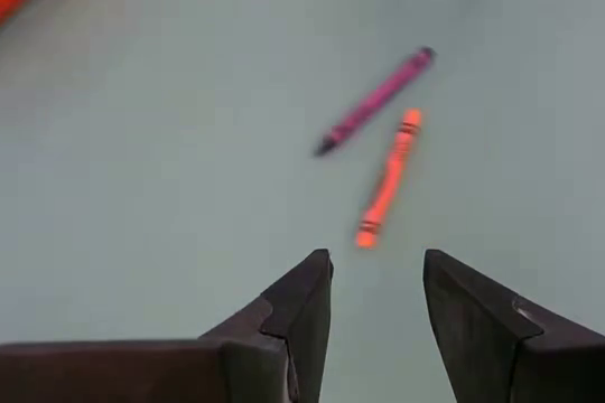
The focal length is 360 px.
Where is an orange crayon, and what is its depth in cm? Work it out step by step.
Position in the image: (374, 217)
Edges: (362, 248), (417, 109)
Size in pixels = √((417 - 362)² + (248 - 109)²) = 149 px
Real size ≈ 9.5 cm
Depth = focal length × real size / size in pixels = 360 × 9.5 / 149 = 23.0 cm
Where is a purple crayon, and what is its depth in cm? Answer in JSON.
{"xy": [413, 66], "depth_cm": 23.6}
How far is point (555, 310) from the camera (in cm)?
20.1
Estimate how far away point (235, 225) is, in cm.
21.2
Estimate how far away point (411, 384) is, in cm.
19.0
